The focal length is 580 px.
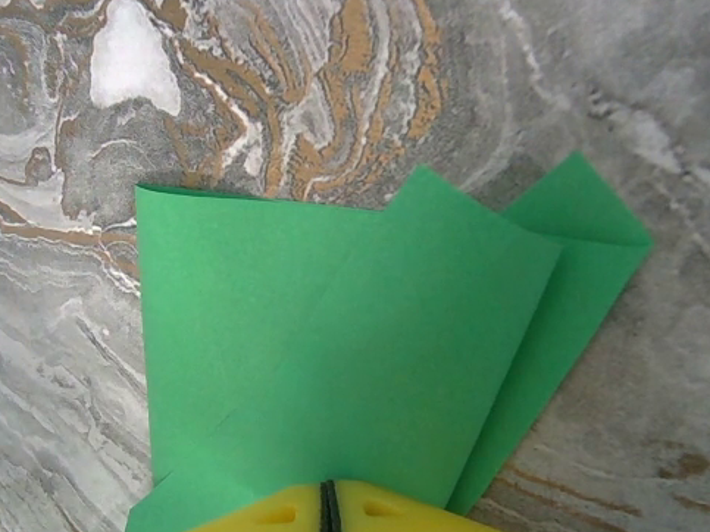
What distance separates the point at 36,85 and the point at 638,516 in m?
0.121

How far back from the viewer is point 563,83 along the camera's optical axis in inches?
2.54

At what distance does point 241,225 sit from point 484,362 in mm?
41

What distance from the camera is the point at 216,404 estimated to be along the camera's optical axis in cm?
9.9

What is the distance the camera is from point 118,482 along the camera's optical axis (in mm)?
122

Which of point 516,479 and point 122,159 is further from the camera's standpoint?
point 122,159

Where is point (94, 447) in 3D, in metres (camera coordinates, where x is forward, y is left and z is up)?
(0.123, 0.058, -0.040)

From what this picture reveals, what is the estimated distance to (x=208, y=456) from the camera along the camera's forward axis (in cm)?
10.3

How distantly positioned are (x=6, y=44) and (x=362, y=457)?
0.101 metres

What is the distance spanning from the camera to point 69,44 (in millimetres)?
100

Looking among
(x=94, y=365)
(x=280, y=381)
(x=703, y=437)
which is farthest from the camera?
(x=94, y=365)

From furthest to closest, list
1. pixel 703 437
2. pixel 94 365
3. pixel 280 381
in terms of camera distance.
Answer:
pixel 94 365 > pixel 280 381 > pixel 703 437

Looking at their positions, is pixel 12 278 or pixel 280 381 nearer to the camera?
pixel 280 381

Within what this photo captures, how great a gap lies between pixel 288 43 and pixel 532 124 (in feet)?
0.115

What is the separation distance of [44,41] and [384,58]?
6.8cm

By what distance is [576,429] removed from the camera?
0.234 feet

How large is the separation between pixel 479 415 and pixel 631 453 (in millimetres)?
18

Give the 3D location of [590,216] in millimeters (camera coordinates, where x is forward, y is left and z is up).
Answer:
(65, -26, 5)

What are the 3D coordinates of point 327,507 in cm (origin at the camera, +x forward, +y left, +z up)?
(7.8, 0.4, -3.4)

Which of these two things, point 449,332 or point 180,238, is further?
point 180,238

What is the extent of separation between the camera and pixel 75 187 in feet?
0.352

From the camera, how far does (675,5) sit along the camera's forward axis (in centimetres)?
5.8

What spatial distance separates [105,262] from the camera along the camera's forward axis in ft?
0.353
